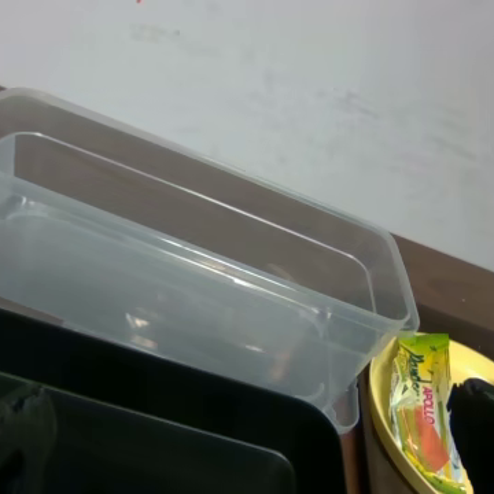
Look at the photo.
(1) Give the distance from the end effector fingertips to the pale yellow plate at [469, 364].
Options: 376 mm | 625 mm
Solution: 376 mm
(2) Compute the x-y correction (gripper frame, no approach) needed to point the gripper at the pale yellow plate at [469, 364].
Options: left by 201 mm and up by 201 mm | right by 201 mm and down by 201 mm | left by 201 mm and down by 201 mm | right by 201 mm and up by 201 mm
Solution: right by 201 mm and down by 201 mm
